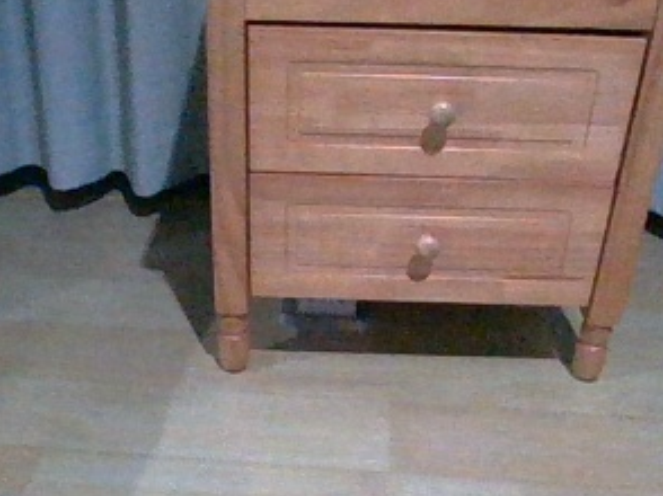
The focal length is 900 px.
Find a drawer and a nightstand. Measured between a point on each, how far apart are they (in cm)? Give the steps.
Drawer: pixel (346, 100), depth ≈ 86.0 cm
Nightstand: pixel (447, 62), depth ≈ 83.9 cm
Difference across the image ≈ 9.9 cm
Depth difference = 86.0 − 83.9 = 2.1 cm
Distance = √(difference across the image² + depth difference²) = √(9.9² + 2.1²) = 10.1 cm
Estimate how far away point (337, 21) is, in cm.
81.2
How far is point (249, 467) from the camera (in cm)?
89.8
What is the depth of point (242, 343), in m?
0.995
